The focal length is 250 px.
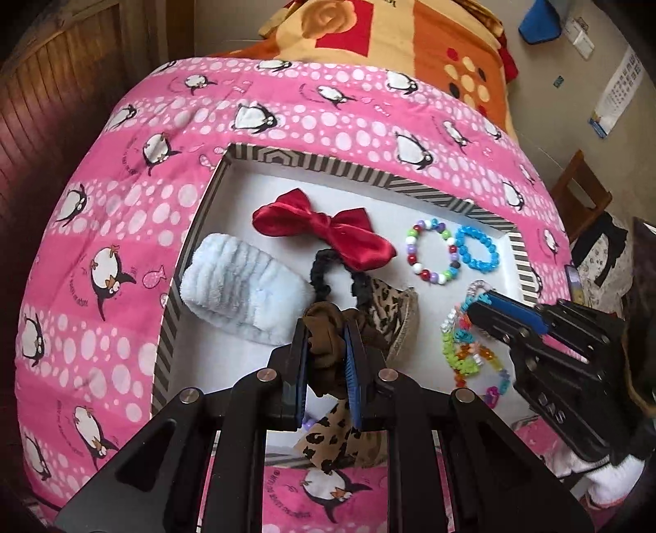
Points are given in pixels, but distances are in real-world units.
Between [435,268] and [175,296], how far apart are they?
217 millimetres

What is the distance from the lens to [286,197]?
206 millimetres

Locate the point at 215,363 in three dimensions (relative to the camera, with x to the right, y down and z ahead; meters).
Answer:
(-0.074, 0.064, 0.153)

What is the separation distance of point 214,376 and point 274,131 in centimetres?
24.5

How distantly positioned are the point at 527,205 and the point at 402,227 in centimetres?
27.8

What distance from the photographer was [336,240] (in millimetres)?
178

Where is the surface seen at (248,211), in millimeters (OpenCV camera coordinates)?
(-64, -48, 203)

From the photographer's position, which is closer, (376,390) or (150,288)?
(376,390)

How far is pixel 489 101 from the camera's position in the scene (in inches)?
13.62

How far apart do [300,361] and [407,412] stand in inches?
1.68

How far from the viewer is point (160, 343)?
12.0 centimetres

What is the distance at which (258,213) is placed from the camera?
0.165 metres

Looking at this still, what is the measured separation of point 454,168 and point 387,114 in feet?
0.376

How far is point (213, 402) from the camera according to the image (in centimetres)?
6.9

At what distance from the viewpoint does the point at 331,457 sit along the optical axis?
0.112 metres

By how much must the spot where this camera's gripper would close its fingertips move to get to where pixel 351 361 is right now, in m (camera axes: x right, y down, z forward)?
(0.010, 0.000, -0.041)

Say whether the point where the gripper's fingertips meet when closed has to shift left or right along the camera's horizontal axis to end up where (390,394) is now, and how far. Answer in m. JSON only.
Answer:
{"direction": "right", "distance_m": 0.021}

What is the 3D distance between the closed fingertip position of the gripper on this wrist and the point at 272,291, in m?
0.042

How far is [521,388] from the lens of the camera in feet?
0.294

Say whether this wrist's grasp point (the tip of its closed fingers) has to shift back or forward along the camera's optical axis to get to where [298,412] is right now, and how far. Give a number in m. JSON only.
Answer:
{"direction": "back", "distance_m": 0.063}

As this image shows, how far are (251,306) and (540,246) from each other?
420 mm

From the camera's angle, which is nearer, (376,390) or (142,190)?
(376,390)

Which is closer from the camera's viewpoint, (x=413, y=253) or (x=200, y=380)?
(x=200, y=380)

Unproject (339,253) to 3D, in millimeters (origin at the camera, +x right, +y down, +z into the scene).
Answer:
(10, -10, 168)

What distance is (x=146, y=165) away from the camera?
0.640 feet

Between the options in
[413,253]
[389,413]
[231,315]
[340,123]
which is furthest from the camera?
[340,123]

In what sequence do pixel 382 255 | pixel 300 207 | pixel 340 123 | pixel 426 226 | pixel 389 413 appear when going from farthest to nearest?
pixel 340 123
pixel 426 226
pixel 300 207
pixel 382 255
pixel 389 413
